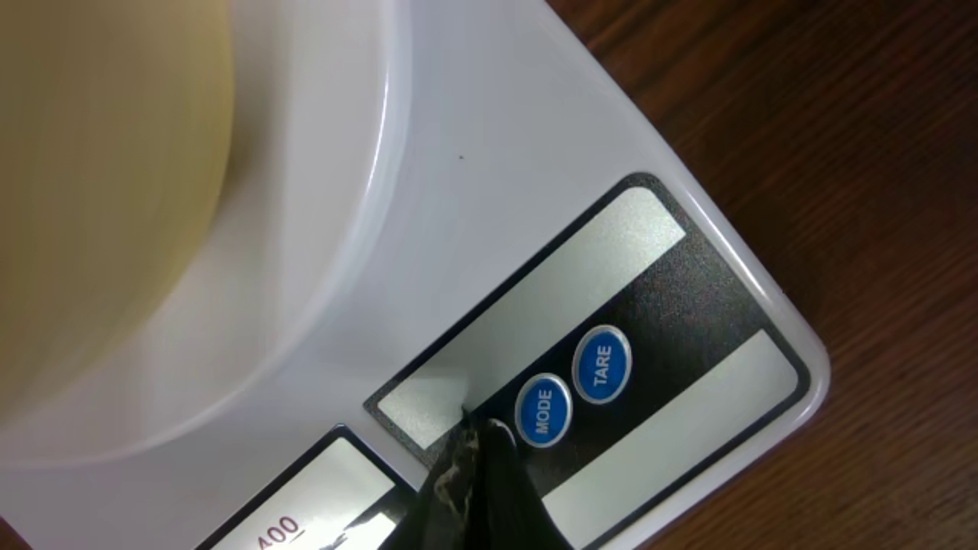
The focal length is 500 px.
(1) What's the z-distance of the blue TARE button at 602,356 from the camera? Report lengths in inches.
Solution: 3.7 in
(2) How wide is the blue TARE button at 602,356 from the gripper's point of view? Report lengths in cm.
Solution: 1.1 cm
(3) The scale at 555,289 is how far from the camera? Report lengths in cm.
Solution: 9.1 cm
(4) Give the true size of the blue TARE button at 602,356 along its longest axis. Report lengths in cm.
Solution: 1.6 cm
